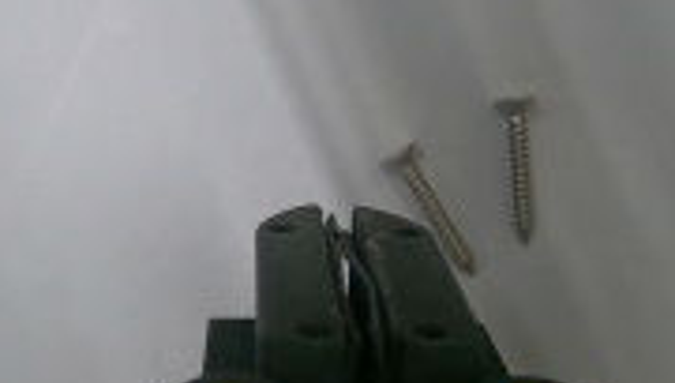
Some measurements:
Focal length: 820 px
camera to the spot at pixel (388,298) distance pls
Around 0.084 metres.
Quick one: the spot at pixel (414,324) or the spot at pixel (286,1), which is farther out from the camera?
The spot at pixel (286,1).
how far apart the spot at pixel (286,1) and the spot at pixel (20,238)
Around 0.060 metres.
